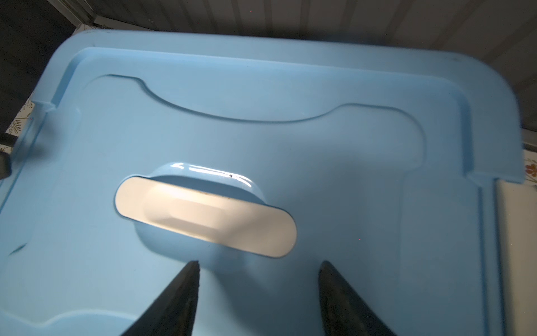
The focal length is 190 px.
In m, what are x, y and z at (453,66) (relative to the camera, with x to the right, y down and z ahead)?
(0.107, -0.055, 0.114)

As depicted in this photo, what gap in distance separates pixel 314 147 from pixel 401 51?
79 mm

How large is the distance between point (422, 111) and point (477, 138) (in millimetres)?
28

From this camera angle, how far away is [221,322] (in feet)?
0.314

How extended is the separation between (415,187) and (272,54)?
0.378 feet

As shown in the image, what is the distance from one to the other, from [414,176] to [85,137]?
215 mm

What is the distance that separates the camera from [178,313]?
7.1cm

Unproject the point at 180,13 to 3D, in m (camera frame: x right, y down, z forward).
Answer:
(-0.170, -0.278, 0.349)

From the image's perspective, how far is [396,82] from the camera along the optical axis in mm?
119

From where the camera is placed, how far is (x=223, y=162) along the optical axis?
11.6 cm

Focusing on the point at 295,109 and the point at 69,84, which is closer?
the point at 295,109

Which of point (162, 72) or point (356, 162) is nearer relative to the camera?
point (356, 162)

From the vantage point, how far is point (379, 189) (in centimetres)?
10.8

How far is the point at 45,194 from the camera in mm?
121

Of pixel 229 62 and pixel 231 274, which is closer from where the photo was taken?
pixel 231 274

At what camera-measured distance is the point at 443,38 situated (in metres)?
0.233

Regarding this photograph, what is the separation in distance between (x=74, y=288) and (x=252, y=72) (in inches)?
6.56

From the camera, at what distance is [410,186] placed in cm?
10.7

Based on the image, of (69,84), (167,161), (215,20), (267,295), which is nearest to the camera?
(267,295)

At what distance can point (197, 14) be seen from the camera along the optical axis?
1.097 ft

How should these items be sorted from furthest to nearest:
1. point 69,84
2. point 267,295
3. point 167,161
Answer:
point 69,84, point 167,161, point 267,295

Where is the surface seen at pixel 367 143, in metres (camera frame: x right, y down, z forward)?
(0.057, -0.014, 0.113)

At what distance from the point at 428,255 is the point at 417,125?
2.61 inches
